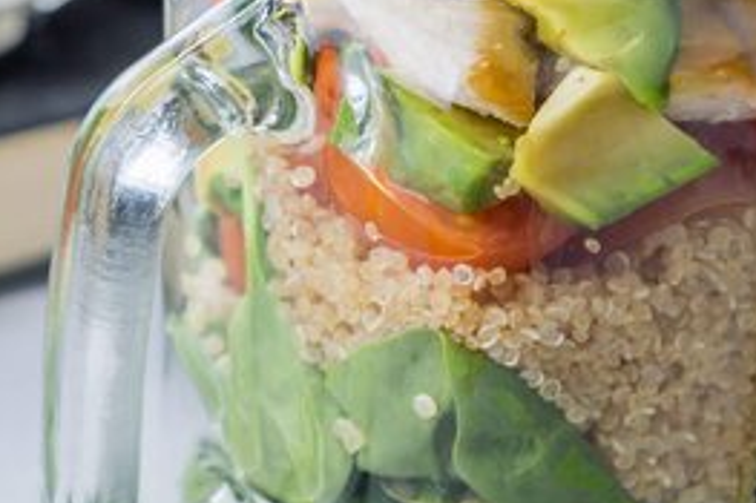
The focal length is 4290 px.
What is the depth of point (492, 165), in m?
0.506
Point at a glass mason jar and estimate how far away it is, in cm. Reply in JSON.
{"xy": [469, 248], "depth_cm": 51.3}
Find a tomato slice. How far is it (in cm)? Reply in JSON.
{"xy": [426, 217], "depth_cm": 51.4}
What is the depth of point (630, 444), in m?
0.521
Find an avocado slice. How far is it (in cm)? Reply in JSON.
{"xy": [596, 18], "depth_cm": 50.3}
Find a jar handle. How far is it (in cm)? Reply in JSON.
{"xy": [125, 297], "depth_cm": 53.0}
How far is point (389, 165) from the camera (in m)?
0.516
